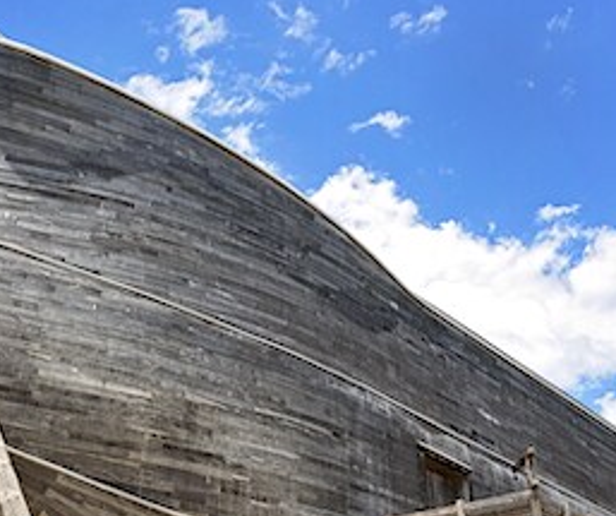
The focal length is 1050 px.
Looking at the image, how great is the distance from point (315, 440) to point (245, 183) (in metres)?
4.75

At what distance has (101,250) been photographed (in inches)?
651

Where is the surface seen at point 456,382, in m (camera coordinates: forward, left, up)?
(22.64, -3.17, -2.68)

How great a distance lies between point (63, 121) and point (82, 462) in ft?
18.1

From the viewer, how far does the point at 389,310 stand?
21334 mm

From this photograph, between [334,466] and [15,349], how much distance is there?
20.2ft

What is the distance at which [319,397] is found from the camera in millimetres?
18466

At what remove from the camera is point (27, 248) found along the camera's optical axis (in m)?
15.8

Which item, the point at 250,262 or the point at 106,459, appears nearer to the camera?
the point at 106,459

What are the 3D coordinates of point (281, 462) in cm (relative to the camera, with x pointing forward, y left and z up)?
(1741, 44, -341)

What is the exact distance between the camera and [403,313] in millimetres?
21771

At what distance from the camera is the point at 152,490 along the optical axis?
15.7 m

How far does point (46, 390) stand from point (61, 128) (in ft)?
14.3

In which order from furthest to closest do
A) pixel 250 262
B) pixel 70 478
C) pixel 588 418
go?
pixel 588 418 → pixel 250 262 → pixel 70 478

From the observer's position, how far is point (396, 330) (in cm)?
2128

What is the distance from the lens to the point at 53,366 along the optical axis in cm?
1533

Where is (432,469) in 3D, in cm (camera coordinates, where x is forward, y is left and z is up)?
(2089, -248, -421)

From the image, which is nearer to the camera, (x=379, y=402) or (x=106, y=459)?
(x=106, y=459)

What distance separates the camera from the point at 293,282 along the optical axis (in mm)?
19140

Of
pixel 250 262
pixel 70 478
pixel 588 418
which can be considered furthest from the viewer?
pixel 588 418

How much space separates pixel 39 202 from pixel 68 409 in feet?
10.8

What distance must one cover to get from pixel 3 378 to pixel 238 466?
411 cm

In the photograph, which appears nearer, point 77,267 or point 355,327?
point 77,267
